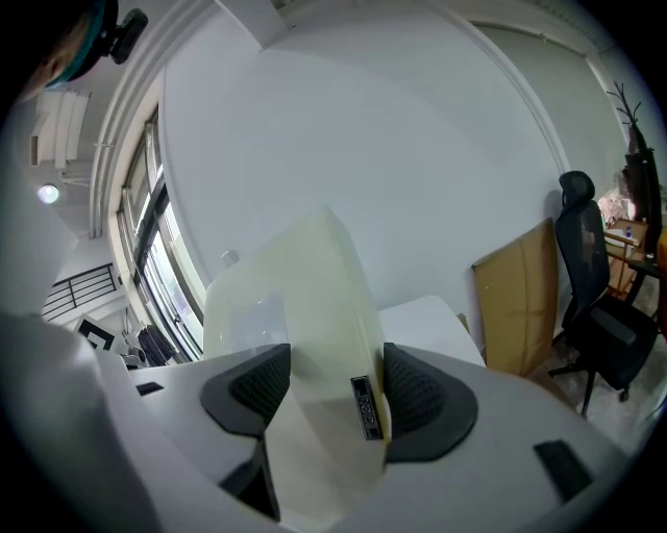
Looking through the camera, point <451, 140> is about 425 millimeters away.
Relative to the camera, point <429, 260> sits at a depth of 568 millimeters.
The distance separating point <215, 171> and point <451, 140> is roughly 1128 millimeters.
From the viewpoint of this photo, point <215, 171> is 656 millimeters away.
From the lens, point <412, 285> is about 607 millimeters away.
